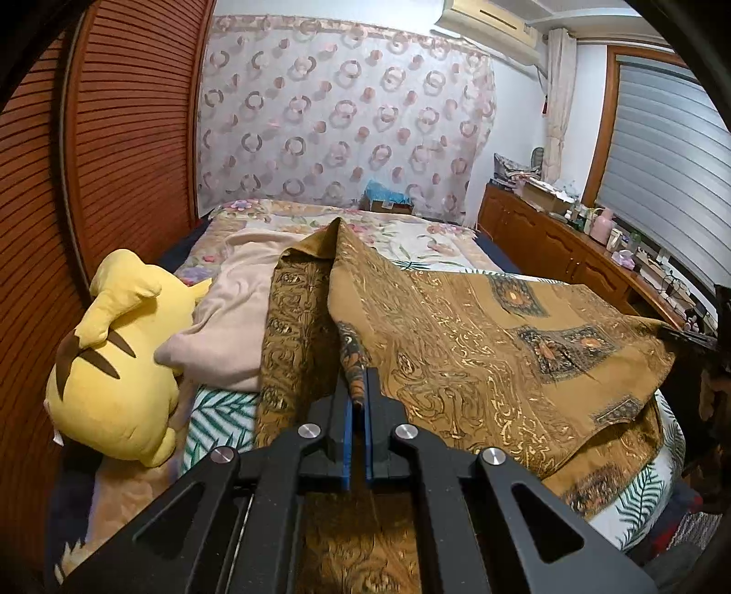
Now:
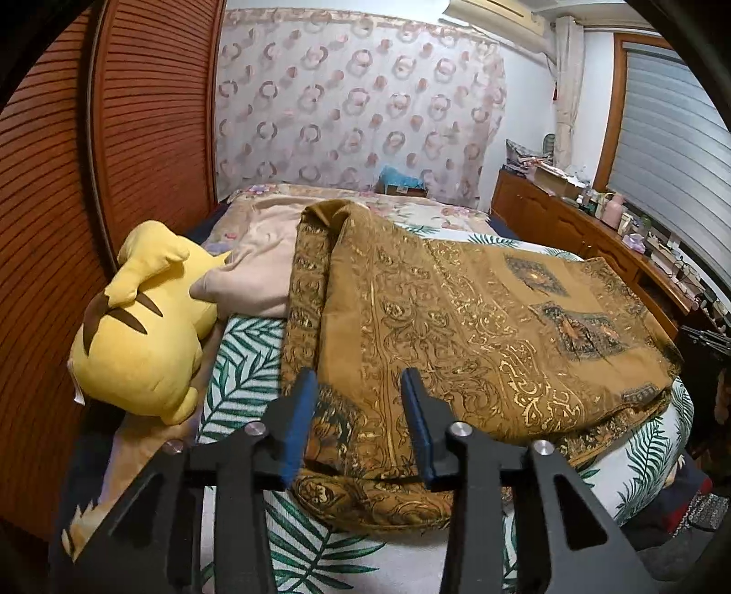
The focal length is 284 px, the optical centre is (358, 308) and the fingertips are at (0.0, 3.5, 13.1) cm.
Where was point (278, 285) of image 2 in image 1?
[247, 354]
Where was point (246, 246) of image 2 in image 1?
[214, 300]
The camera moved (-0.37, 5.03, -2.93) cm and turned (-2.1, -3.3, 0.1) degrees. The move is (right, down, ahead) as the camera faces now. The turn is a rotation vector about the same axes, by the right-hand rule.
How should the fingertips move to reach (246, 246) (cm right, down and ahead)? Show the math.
In image 1: (214, 300)
Lens distortion: too large to triangulate
Depth ≈ 28.5 cm
Right of the camera ≈ -12.2 cm
Down from the camera ≈ -6.7 cm
From the fingertips = (right, down, depth) − fingertips = (-12.2, -6.7, 28.5) − (0.0, 3.5, 13.1) = (-12.2, -10.2, 15.4) cm
Would the fingertips close on that exact spot? no
